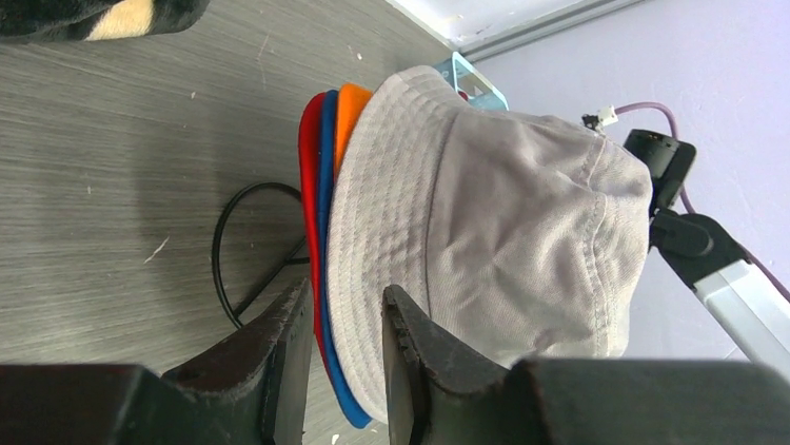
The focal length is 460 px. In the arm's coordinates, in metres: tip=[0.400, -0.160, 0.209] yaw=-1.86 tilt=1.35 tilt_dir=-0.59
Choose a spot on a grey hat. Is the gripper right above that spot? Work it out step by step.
Grey hat: at (490, 213)
Where the gripper would land: (86, 332)
Gap right in the picture ≈ 0.084 m
Gap up in the picture ≈ 0.049 m
Picture right, in the arm's axes = (cos(yaw), sin(yaw)) = (cos(-1.86), sin(-1.86)) = (-0.285, -0.958)
Picture up, in the arm's axes = (-sin(yaw), cos(yaw)) = (0.958, -0.285)
Move = gap right · picture right + gap up · picture up = 0.084 · (-0.285, -0.958) + 0.049 · (0.958, -0.285) = (0.023, -0.094) m
Goal = tip + move = (0.400, -0.160) + (0.023, -0.094) = (0.423, -0.254) m
Distance to move = √(0.023² + (-0.094)²) = 0.097 m
Lined up (within 0.02 m)? 0.097 ≥ 0.02, so no
